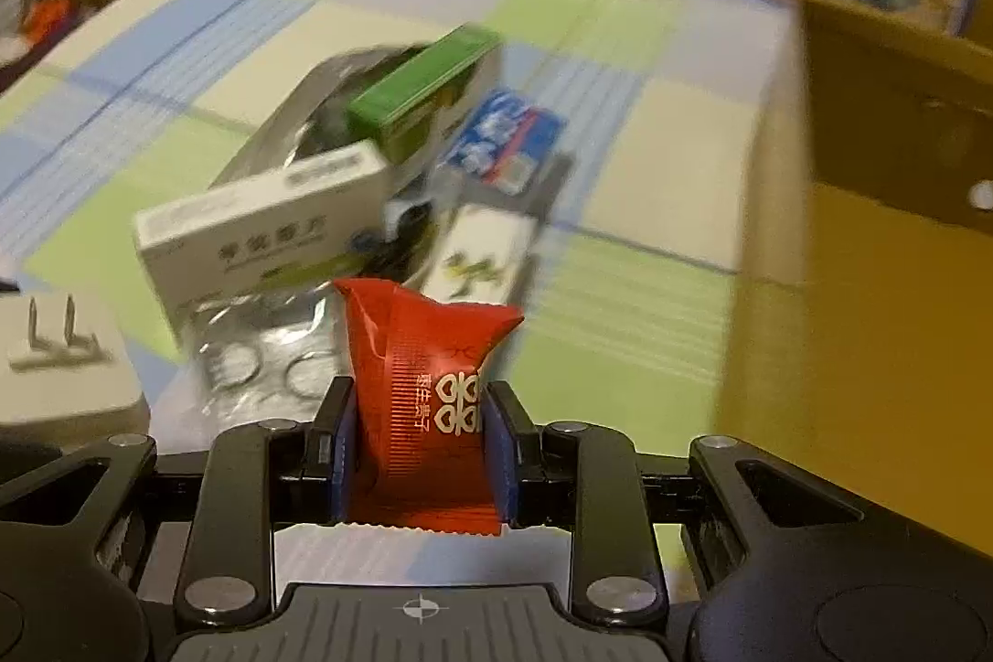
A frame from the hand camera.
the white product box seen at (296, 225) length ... 12.1cm.
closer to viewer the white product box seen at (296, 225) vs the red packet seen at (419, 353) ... The red packet.
